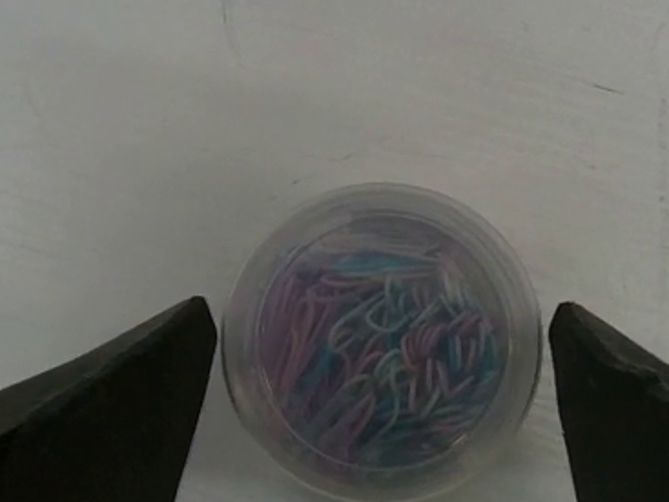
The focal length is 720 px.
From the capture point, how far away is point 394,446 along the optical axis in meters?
0.124

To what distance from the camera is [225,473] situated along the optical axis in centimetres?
17.9

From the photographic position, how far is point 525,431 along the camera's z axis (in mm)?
174

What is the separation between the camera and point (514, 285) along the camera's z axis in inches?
6.89

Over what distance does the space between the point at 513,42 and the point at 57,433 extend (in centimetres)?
14.8

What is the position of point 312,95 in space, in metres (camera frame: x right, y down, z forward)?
(-0.005, -0.040, 0.188)

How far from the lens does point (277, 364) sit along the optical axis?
129 millimetres

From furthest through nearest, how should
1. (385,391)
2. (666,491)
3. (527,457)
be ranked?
(527,457) > (385,391) > (666,491)

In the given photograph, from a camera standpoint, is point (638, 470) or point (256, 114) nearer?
point (638, 470)

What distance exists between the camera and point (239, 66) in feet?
0.622

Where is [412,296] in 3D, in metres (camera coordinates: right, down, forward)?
(0.014, 0.008, 0.124)

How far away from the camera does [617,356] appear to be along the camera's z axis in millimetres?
108

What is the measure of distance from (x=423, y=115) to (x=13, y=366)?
0.396 ft

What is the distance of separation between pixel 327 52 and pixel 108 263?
0.256ft

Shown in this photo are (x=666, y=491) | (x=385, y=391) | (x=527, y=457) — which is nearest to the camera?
(x=666, y=491)

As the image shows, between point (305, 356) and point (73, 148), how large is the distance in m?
0.099

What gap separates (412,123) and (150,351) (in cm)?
9.8

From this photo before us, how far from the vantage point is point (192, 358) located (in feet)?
0.442

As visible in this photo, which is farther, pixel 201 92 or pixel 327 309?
pixel 201 92

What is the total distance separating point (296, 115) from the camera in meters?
0.187

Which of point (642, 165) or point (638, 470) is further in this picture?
point (642, 165)

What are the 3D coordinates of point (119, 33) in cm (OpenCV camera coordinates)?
(-5.6, -5.7, 19.3)
